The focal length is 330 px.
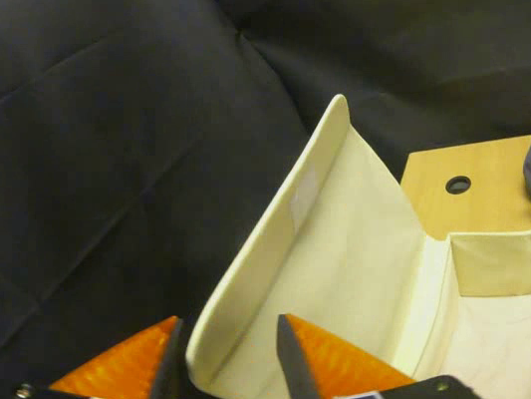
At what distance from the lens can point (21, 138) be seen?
0.43m

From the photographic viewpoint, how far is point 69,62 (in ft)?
1.59

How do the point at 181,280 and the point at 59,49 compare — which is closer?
the point at 59,49

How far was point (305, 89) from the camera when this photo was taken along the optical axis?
85.3 centimetres

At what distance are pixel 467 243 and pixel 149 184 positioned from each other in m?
0.55

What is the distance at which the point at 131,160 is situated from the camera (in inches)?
22.82

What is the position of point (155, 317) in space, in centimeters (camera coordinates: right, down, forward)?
(-21.7, 27.7, 59.6)

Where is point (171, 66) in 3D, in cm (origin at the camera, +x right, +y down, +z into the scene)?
(-19.7, -33.2, 63.4)

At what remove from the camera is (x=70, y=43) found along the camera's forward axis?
0.48 meters

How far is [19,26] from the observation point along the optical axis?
0.40 metres

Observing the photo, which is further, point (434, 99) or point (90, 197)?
point (434, 99)

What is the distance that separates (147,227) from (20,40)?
19.56 inches

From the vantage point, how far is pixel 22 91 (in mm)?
424

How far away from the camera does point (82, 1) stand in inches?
18.98

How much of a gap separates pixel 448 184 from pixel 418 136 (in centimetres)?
20.3

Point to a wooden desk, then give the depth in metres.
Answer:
[488, 176], 0.548 metres

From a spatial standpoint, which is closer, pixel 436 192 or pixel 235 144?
pixel 436 192

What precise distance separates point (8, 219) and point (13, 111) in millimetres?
213
